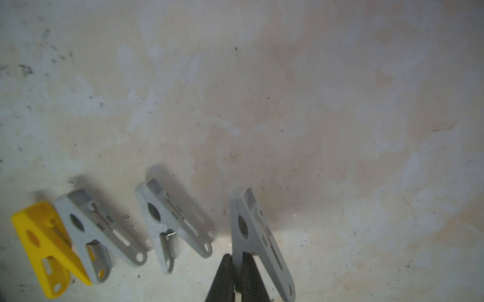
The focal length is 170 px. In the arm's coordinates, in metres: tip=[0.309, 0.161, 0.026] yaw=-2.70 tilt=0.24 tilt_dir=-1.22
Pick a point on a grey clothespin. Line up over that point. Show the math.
Grey clothespin: at (169, 219)
Where the gripper would land: (239, 253)
Offset right in the image ≈ -0.039 m
Offset up in the image ≈ 0.017 m
Image right, in the arm's axes = (cos(yaw), sin(yaw)) = (cos(-2.70), sin(-2.70)) = (-0.904, -0.427)
Image up, in the arm's axes = (-sin(yaw), cos(yaw)) = (0.427, -0.904)
Move = offset right · image right + offset up · image up = -0.039 · (-0.904, -0.427) + 0.017 · (0.427, -0.904) = (0.043, 0.001) m
Target = tip + move = (0.309, 0.161) + (0.043, 0.001) = (0.352, 0.162) m
Length of the move = √(0.043² + 0.001²) = 0.043 m
Lined up to begin with (within 0.02 m)? 0.043 ≥ 0.02, so no
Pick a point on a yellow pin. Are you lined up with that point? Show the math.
Yellow pin: at (37, 222)
Where the gripper would land: (239, 253)
Offset right in the image ≈ -0.111 m
Offset up in the image ≈ 0.016 m
Image right, in the arm's axes = (cos(yaw), sin(yaw)) = (cos(-2.70), sin(-2.70)) = (-0.904, -0.427)
Image up, in the arm's axes = (-sin(yaw), cos(yaw)) = (0.427, -0.904)
Move = offset right · image right + offset up · image up = -0.111 · (-0.904, -0.427) + 0.016 · (0.427, -0.904) = (0.107, 0.033) m
Target = tip + move = (0.309, 0.161) + (0.107, 0.033) = (0.416, 0.194) m
Length of the move = √(0.107² + 0.033²) = 0.112 m
Lined up (within 0.02 m)? 0.112 ≥ 0.02, so no
